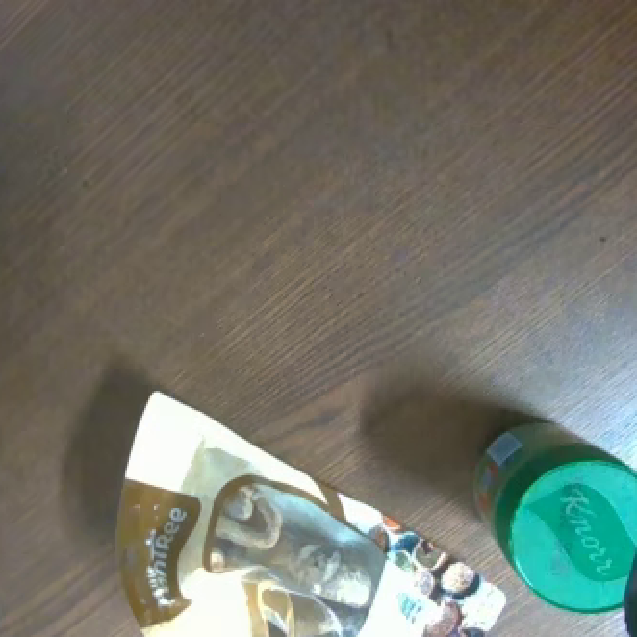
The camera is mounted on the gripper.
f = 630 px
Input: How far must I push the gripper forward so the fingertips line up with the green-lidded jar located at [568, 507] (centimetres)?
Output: 13.3
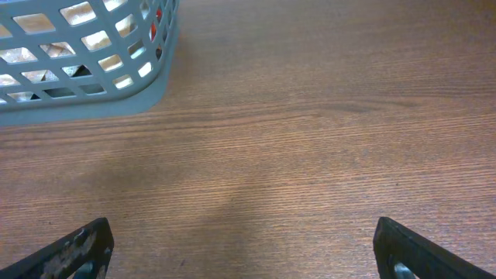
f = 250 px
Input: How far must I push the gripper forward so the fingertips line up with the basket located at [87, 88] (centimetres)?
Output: 18.1
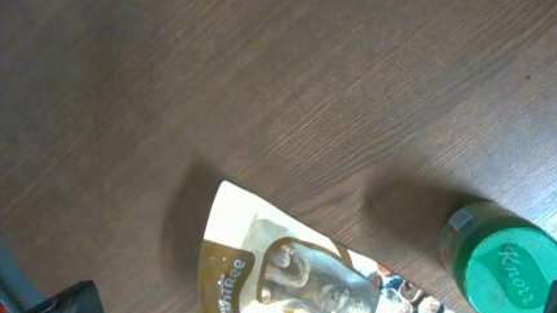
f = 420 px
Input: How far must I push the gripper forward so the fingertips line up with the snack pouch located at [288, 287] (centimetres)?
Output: 17.0
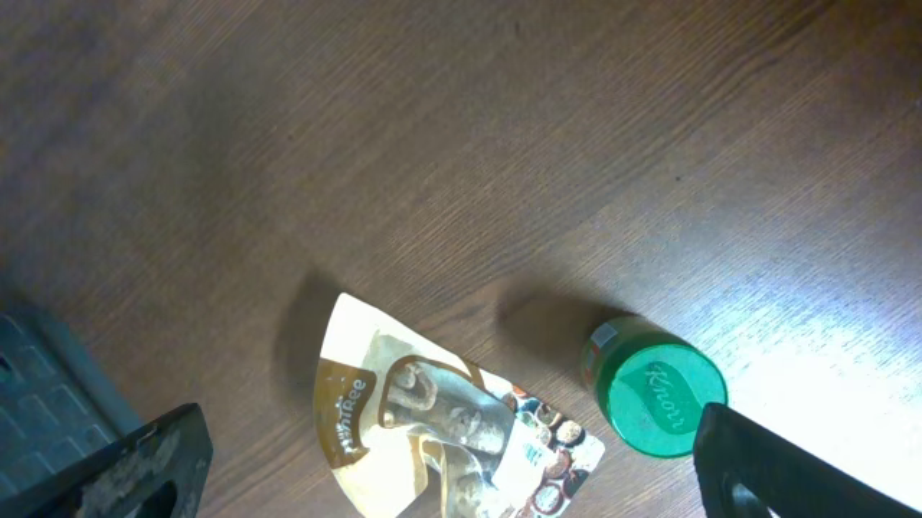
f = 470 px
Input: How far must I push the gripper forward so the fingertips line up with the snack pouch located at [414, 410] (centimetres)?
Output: 17.0
